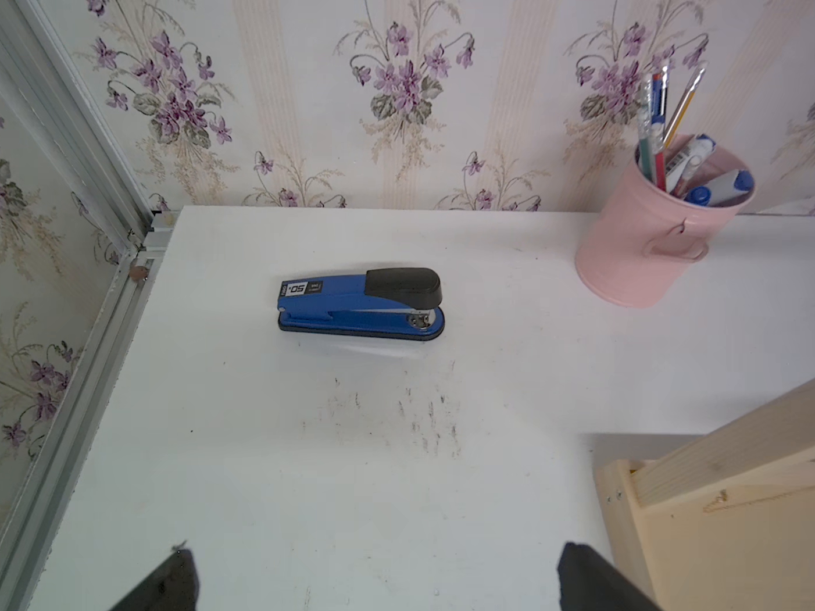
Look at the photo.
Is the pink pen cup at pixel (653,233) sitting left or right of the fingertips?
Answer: right
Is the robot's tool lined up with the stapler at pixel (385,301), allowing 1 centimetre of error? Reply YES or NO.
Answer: NO.
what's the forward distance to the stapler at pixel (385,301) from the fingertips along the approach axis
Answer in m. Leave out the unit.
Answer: 0.251
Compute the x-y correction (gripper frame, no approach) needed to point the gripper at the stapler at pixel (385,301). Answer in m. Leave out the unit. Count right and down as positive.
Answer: 0.001, 0.032
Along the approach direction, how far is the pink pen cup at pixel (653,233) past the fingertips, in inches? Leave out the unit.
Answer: 10.2
